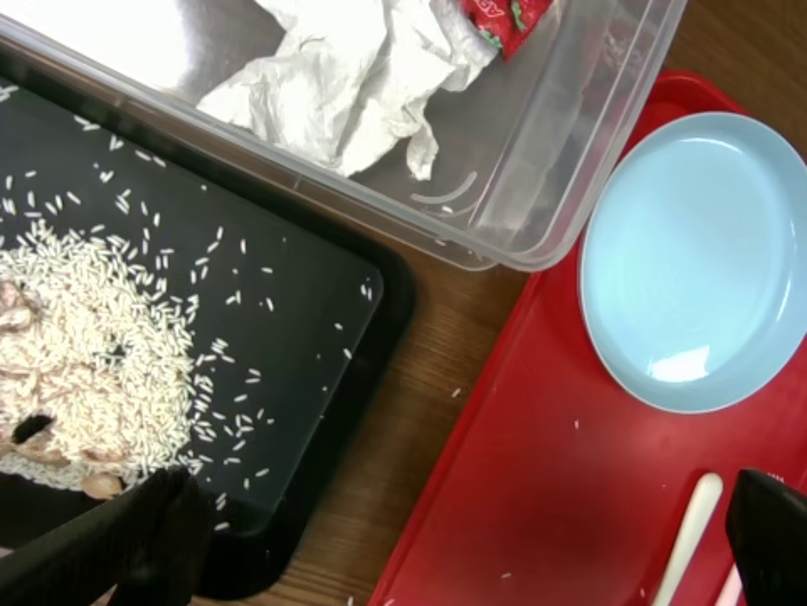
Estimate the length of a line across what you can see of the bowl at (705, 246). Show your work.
True size ≈ 18.6 cm
Edges: (637, 396), (771, 128)
Apparent size = √((771 - 637)² + (396 - 128)²) = 300 px
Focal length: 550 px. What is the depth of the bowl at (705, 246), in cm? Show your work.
Distance from the camera = focal length · true size / apparent size = 550 · 18.6 / 300 = 34.1 cm
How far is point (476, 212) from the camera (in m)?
0.301
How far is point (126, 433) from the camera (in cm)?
26.5
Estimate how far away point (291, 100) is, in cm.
23.4
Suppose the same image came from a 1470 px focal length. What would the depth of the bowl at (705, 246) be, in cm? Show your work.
Distance from the camera = focal length · true size / apparent size = 1470 · 18.6 / 300 = 91.1 cm
